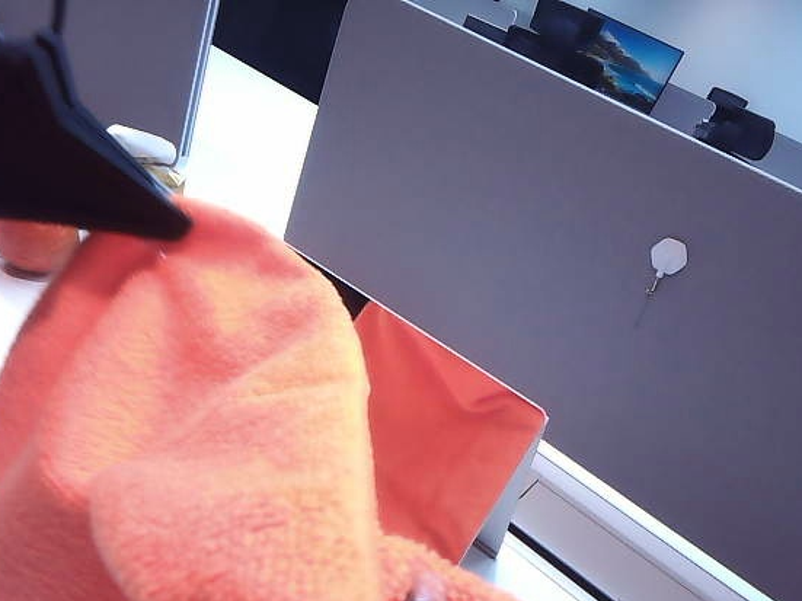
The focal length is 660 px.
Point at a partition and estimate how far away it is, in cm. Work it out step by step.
Position in the image: (636, 335)
Opposite edges: (559, 448), (755, 170)
Size in pixels = √((755 − 559)² + (448 − 170)²) = 340 px
Real size ≈ 31.6 cm
Depth = focal length × real size ÷ size in pixels = 660 × 31.6 ÷ 340 = 61.3 cm
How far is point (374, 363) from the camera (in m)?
0.354
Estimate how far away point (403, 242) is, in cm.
71.9
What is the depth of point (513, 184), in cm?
63.7
